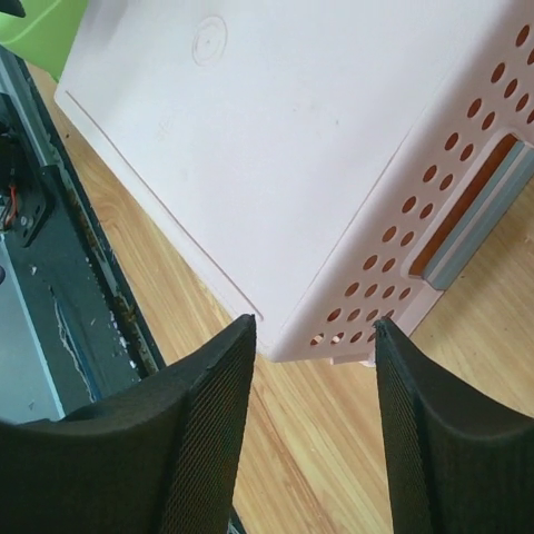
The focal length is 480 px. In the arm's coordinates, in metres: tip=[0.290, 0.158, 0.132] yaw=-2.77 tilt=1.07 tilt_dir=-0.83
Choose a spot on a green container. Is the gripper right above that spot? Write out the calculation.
Green container: pixel (38, 36)
Spot straight below the gripper: (448, 319)
Error right in the picture ≈ -0.347 m
Error up in the picture ≈ 0.242 m
Picture right, in the arm's axes = (cos(yaw), sin(yaw)) = (cos(-2.77), sin(-2.77)) = (-0.932, -0.363)
Picture up, in the arm's axes = (-sin(yaw), cos(yaw)) = (0.363, -0.932)
Move = error right · picture right + error up · picture up = -0.347 · (-0.932, -0.363) + 0.242 · (0.363, -0.932) = (0.411, -0.100) m
Goal = tip + move = (0.290, 0.158) + (0.411, -0.100) = (0.701, 0.058) m
Distance to move = √(0.411² + (-0.100)²) = 0.423 m
Lined up (within 0.02 m)? 0.423 ≥ 0.02, so no
